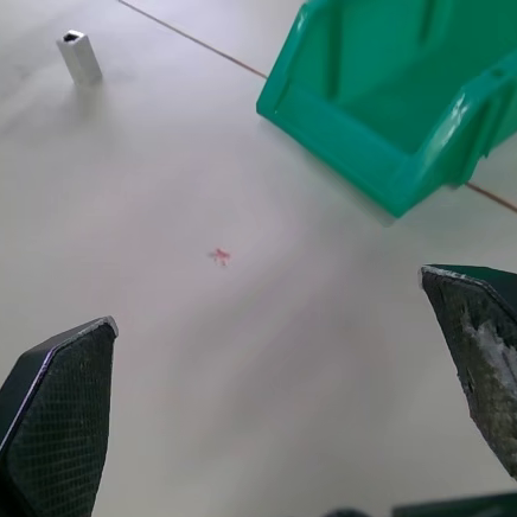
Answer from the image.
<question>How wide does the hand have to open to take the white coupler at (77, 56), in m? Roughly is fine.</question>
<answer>0.02 metres</answer>
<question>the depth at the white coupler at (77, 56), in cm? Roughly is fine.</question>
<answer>35 centimetres</answer>
